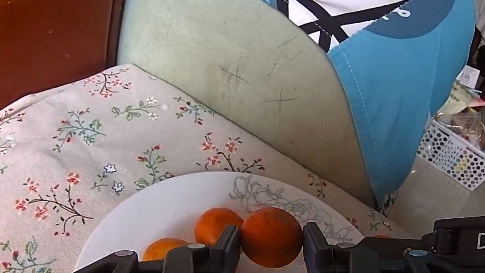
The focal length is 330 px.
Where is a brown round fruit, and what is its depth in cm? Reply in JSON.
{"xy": [272, 236], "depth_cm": 13.8}
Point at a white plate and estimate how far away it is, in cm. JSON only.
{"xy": [168, 208], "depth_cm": 20.7}
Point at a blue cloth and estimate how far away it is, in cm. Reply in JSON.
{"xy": [398, 68], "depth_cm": 22.0}
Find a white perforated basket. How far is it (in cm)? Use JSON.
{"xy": [442, 148], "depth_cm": 105.0}
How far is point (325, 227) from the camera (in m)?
0.235
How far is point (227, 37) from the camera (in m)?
0.273
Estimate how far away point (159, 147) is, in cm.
25.8
